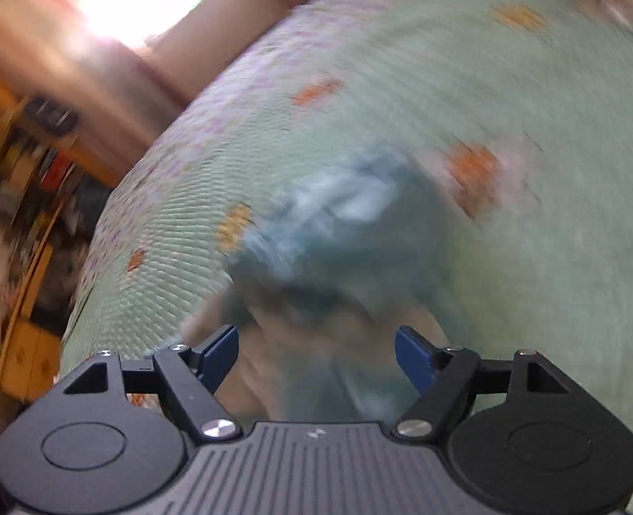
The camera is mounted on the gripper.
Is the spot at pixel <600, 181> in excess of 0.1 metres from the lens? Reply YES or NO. YES
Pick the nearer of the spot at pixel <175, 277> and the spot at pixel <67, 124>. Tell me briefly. The spot at pixel <175, 277>, I think.
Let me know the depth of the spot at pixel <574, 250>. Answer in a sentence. It's about 0.188 metres away.
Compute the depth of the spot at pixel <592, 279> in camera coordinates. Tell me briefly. Estimated at 0.171 metres.
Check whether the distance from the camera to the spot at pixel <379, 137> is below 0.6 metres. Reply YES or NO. YES
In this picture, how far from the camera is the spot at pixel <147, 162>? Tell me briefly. Maybe 1.218 metres.
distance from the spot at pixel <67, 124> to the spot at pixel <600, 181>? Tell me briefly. approx 2.518 metres
